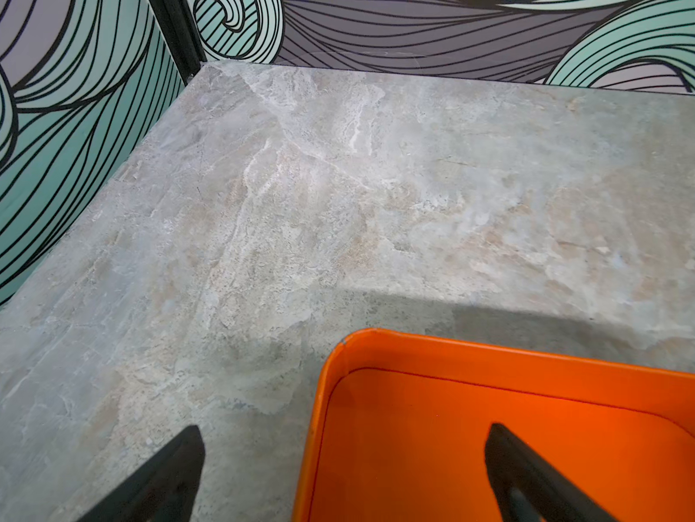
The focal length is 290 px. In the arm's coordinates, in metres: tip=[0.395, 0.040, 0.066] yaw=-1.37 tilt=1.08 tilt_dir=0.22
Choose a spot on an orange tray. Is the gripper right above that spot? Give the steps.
Orange tray: pixel (652, 437)
Spot straight below the gripper: (345, 454)
Error right in the image ~ 0.148 m
Error up in the image ~ 0.005 m
Image right, in the arm's axes = (cos(yaw), sin(yaw)) = (cos(-1.37), sin(-1.37)) = (0.199, -0.980)
Image up, in the arm's axes = (-sin(yaw), cos(yaw)) = (0.980, 0.199)
Move = error right * image right + error up * image up = 0.148 * (0.199, -0.980) + 0.005 * (0.980, 0.199) = (0.034, -0.144) m
Goal = tip + move = (0.395, 0.040) + (0.034, -0.144) = (0.429, -0.104) m
Length of the move = sqrt(0.034**2 + (-0.144)**2) = 0.148 m
Lined up (within 0.02 m)? 0.148 >= 0.02, so no
